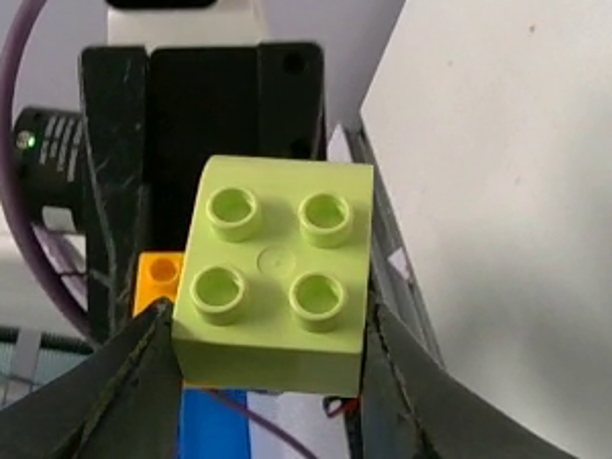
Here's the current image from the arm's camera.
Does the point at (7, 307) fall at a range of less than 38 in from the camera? yes
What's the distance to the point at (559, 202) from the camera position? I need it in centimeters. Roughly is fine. 46 cm
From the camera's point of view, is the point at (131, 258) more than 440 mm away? no
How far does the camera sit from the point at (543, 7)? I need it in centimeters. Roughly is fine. 52 cm
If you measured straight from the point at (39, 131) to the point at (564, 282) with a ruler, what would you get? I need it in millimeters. 285 mm
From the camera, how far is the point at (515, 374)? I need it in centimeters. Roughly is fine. 47 cm
